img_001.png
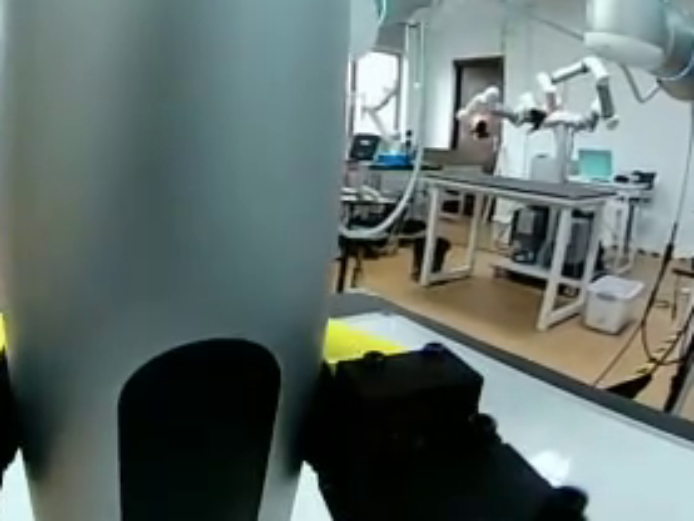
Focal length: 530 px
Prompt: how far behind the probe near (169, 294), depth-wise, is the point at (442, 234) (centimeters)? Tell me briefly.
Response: 530.8 centimetres, approximately.

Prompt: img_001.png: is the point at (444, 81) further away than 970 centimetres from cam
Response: No.

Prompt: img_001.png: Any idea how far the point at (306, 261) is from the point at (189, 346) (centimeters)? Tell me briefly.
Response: The distance is about 2.2 centimetres.

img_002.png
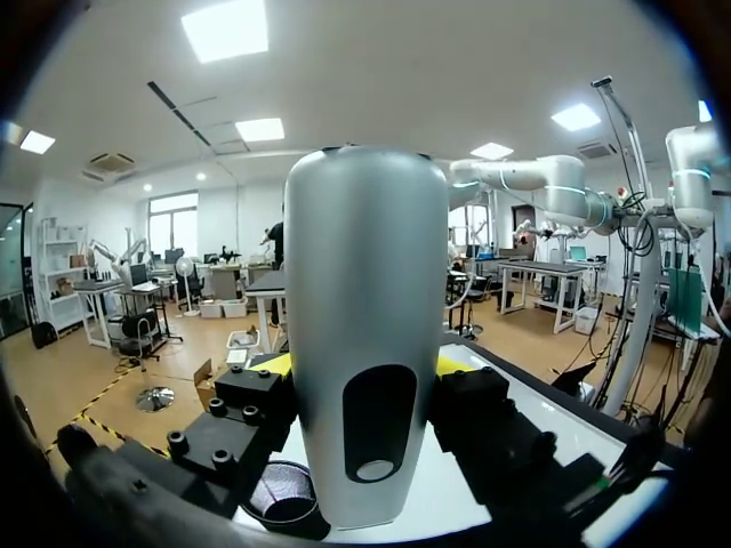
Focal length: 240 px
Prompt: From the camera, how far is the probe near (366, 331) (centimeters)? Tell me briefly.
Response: Close to 6.9 centimetres.

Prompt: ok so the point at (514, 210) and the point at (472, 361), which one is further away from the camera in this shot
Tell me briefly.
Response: The point at (514, 210) is deeper.

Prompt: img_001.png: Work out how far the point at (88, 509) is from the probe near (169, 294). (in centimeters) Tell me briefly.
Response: Roughly 4.6 centimetres in a straight line.

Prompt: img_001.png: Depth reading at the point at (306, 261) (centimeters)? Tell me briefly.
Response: 8.1 centimetres.

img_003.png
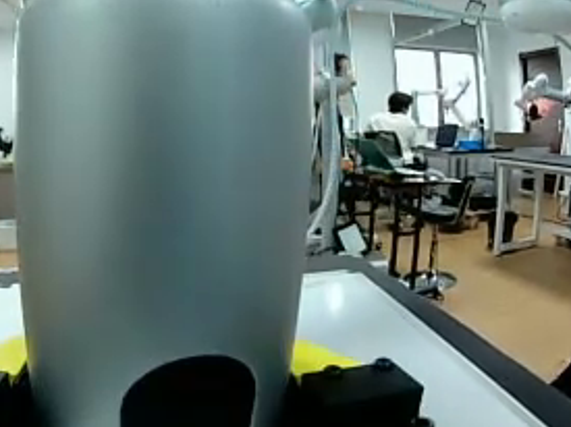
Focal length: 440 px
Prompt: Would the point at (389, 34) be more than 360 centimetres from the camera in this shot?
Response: Yes.

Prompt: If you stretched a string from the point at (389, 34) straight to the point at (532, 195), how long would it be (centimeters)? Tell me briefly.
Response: Estimated: 283.5 centimetres.

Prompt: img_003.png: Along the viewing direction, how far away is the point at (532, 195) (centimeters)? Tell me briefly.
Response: The point at (532, 195) sits about 518.2 centimetres away.

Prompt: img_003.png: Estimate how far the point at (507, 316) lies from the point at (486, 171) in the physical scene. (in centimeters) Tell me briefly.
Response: 269.0 centimetres or so.

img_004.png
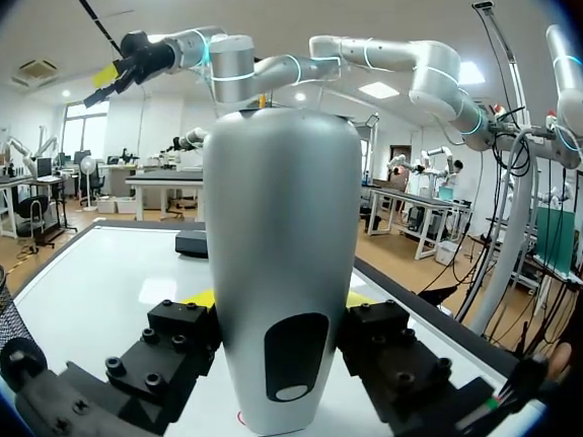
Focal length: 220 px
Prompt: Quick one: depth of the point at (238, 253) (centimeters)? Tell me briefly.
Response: Maybe 6.6 centimetres.

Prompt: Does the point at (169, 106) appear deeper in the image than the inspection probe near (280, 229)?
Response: Yes.

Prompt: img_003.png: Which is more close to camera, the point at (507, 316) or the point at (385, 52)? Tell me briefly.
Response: Pretty sure it's the point at (507, 316).

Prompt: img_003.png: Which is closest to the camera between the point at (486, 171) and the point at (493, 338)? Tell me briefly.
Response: It looks like the point at (493, 338) is nearer.

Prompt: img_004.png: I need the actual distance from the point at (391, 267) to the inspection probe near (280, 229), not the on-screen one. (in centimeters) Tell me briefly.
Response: Straight line: 246.7 centimetres.

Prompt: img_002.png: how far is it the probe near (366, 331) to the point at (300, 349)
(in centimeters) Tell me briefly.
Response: Straight line: 2.5 centimetres.

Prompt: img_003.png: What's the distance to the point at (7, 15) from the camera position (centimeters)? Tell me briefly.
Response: Roughly 394.4 centimetres from the viewpoint.

